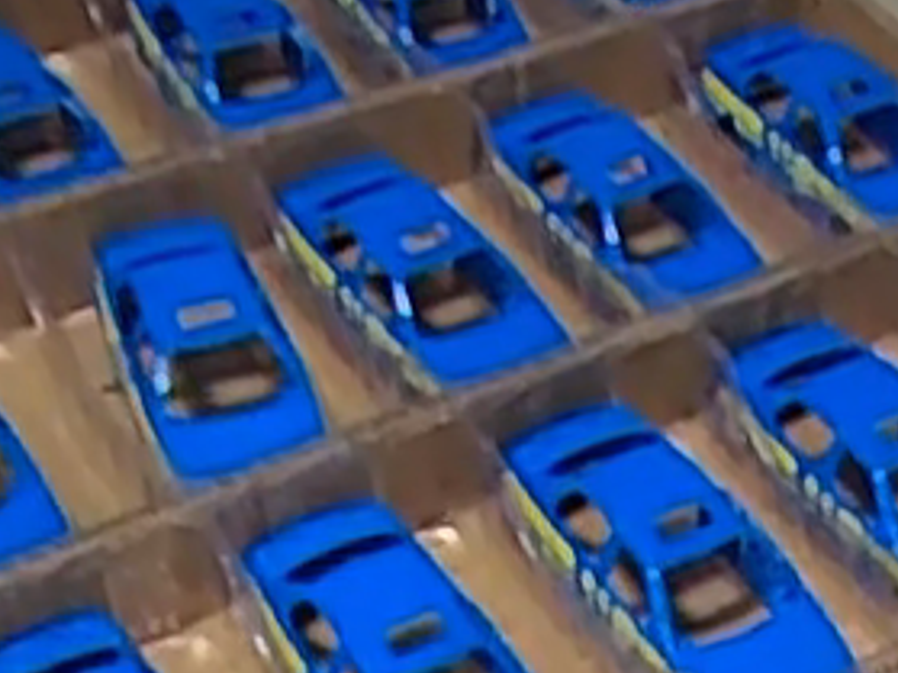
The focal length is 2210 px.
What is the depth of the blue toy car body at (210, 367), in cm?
66.7
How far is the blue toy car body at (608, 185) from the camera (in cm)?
74.3
